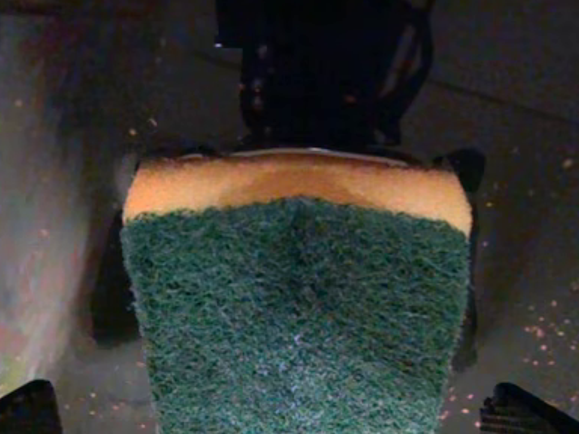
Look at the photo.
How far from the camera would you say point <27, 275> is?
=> 0.102 metres or so.
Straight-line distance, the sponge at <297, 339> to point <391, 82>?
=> Around 0.047 metres.
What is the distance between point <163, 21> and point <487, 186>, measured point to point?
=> I'd say 0.066 metres.
